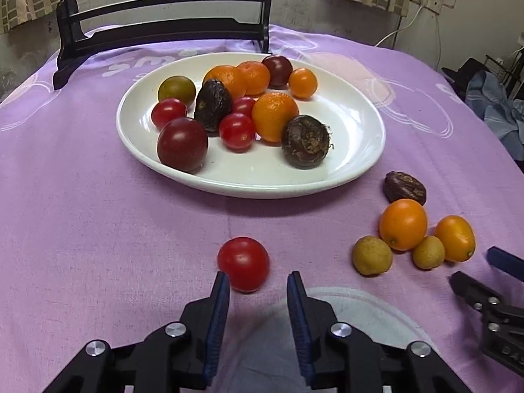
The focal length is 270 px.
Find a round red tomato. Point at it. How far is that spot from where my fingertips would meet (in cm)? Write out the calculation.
Where the fingertips would meet: pixel (256, 284), depth ≈ 13.1 cm
Round red tomato: pixel (244, 263), depth ≈ 14.2 cm
Ahead = object depth - fingertip depth = 14.2 - 13.1 = 1.1 cm
Right of the fingertips ≈ -0.7 cm
Down from the fingertips ≈ -0.8 cm
Straight-line distance = √(ahead² + right² + down²) = √(1.1² + (-0.7)² + (-0.8)²) = 1.5 cm
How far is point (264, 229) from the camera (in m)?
0.18
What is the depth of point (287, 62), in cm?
28.3
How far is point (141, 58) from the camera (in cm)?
34.3
